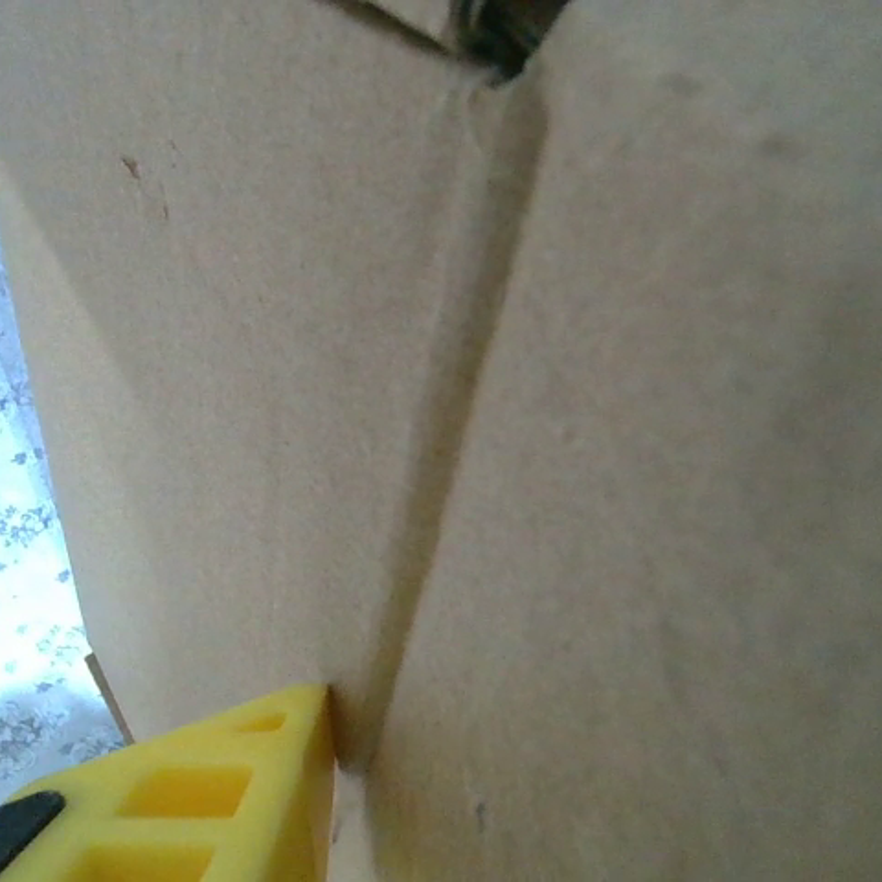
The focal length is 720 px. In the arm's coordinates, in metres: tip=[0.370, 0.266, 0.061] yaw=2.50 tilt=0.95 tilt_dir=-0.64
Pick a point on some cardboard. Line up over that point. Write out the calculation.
Cardboard: pixel (539, 412)
Spot straight below the gripper: (413, 713)
Error right in the image: about 0.021 m
Error up in the image: about 0.051 m
Image right, in the arm's axes = (cos(yaw), sin(yaw)) = (cos(2.50), sin(2.50)) = (-0.801, 0.598)
Image up, in the arm's axes = (-sin(yaw), cos(yaw)) = (-0.598, -0.801)
Move = error right * image right + error up * image up = 0.021 * (-0.801, 0.598) + 0.051 * (-0.598, -0.801) = (-0.047, -0.028) m
New position = tip + move = (0.370, 0.266) + (-0.047, -0.028) = (0.323, 0.238) m
Length of the move = sqrt((-0.047)^2 + (-0.028)^2) = 0.055 m
Lined up to begin with (within 0.02 m)? 0.055 >= 0.02, so no
